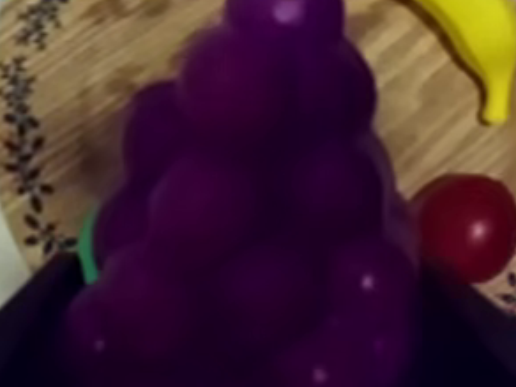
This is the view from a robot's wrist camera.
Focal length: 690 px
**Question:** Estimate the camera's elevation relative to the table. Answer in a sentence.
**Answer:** It's 33.5 cm up.

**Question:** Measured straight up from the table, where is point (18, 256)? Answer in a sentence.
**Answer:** Its height is 0.0 cm.

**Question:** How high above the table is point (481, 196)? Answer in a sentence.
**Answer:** Its height is 3.8 cm.

